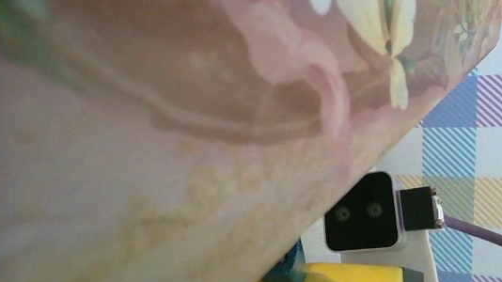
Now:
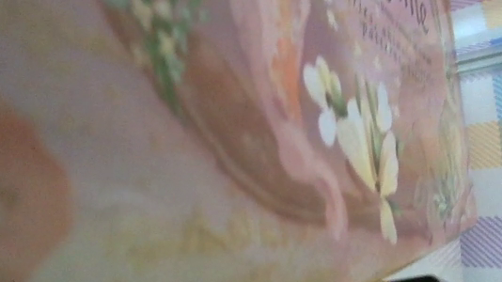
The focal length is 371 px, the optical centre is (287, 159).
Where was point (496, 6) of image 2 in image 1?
out of view
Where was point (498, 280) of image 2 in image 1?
[407, 139]
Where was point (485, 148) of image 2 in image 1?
hidden
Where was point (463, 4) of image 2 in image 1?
out of view
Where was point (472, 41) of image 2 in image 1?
out of view
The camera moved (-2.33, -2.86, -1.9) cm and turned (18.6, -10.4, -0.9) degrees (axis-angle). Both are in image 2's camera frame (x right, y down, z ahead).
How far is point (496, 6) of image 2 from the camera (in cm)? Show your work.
Same point in image 1: out of view, so can't triangulate
Depth by eye ≈ 56.6 cm
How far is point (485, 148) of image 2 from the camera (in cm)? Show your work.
Same point in image 1: hidden, so can't triangulate
Depth by eye ≈ 68.5 cm
